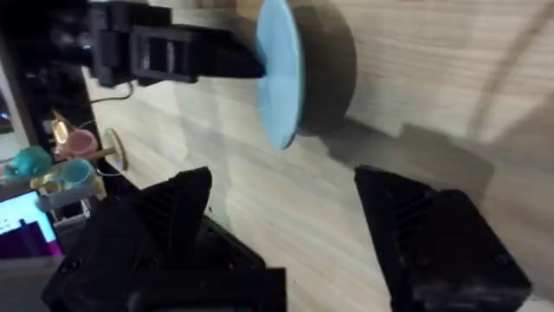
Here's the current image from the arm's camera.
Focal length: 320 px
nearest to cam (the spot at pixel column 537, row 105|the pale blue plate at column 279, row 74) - The spot at pixel column 537, row 105
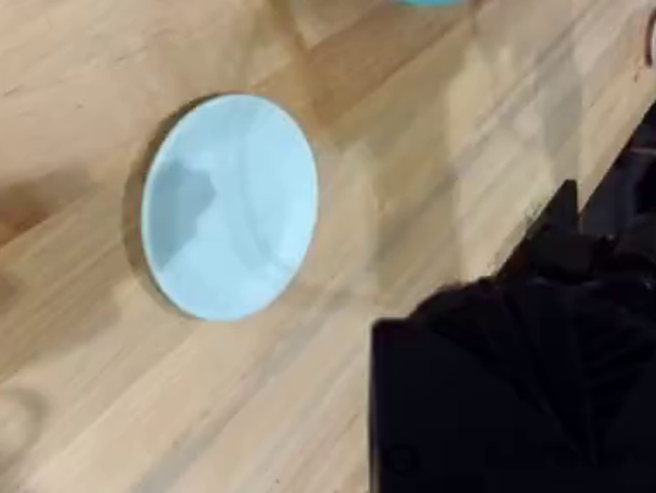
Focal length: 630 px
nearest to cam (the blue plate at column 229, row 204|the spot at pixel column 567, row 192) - The blue plate at column 229, row 204
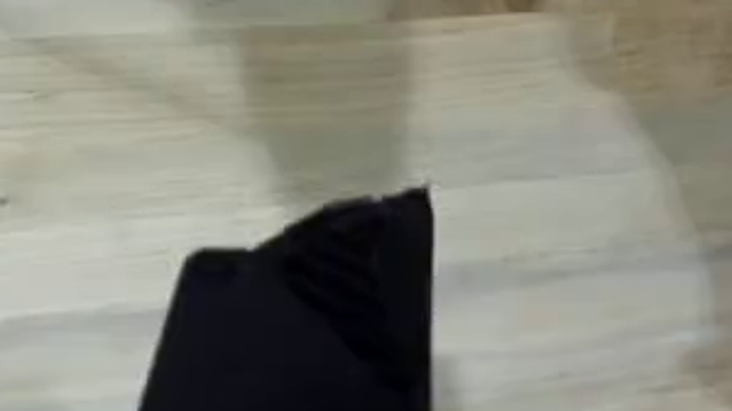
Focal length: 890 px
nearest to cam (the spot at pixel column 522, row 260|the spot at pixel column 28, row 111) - The spot at pixel column 28, row 111
